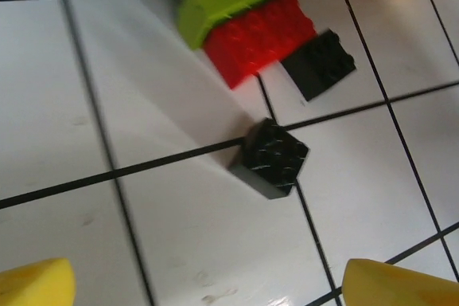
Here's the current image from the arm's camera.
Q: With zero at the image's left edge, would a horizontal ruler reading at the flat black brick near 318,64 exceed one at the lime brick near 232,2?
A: yes
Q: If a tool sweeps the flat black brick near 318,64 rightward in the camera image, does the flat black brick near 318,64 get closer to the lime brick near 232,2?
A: no
